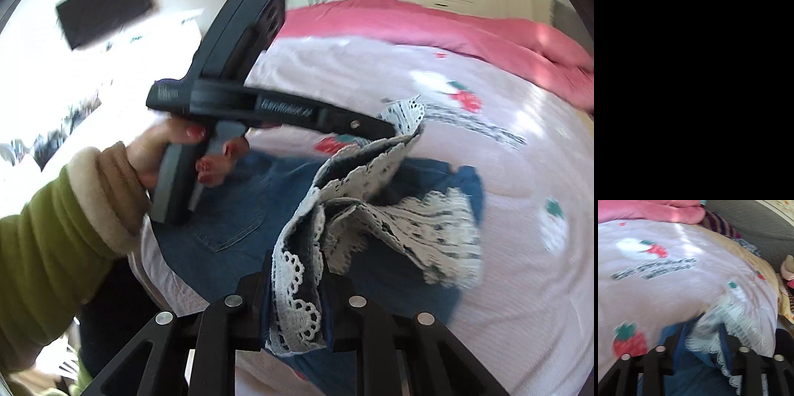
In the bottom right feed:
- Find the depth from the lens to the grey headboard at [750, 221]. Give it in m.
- Around 1.018 m.
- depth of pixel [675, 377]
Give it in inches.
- Looks like 4.6 in.
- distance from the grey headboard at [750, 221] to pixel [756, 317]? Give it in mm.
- Roughly 1264 mm.
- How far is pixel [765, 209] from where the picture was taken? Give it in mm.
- The depth is 890 mm.
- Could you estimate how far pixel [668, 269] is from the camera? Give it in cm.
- Roughly 27.6 cm from the viewpoint.
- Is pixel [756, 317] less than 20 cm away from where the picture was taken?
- no
